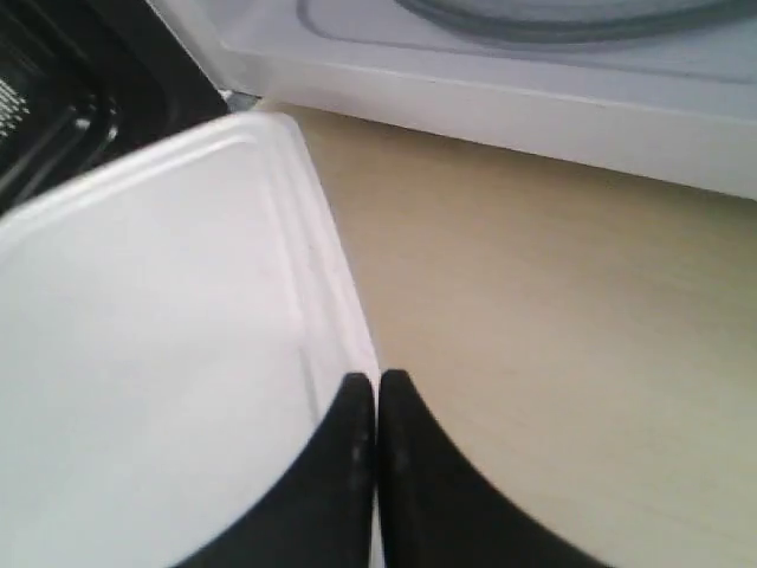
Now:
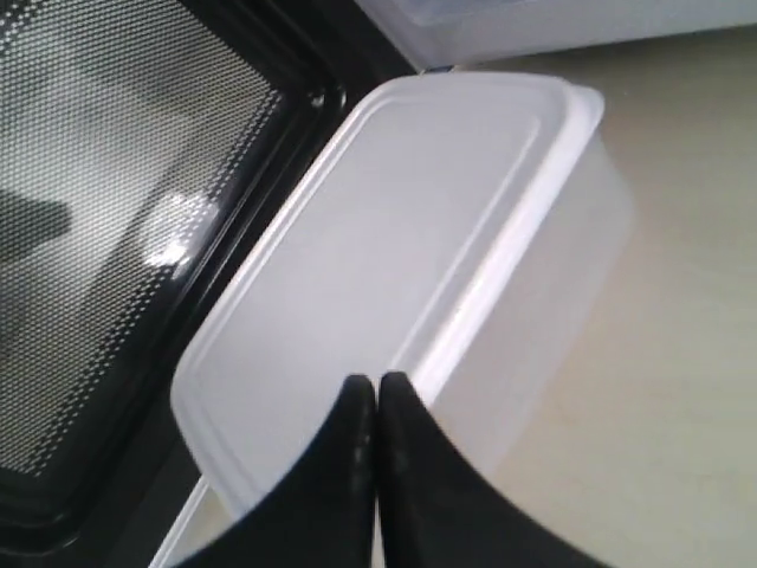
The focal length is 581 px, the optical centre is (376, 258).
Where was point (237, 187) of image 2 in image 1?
out of view
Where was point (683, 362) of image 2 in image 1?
hidden
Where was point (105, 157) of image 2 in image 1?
out of view
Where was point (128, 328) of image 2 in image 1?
out of view
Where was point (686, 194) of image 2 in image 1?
[439, 306]
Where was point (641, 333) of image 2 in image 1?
hidden
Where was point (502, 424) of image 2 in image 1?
hidden
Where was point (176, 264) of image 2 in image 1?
out of view
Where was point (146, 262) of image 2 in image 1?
out of view
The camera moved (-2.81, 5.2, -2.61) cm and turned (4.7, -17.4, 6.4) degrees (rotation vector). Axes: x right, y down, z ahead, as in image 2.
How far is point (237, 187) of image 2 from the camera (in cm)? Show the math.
In image 1: out of view, so can't triangulate
Estimated depth ≈ 29.1 cm
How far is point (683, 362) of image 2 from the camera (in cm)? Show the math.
In image 1: hidden, so can't triangulate
Estimated depth ≈ 18.9 cm
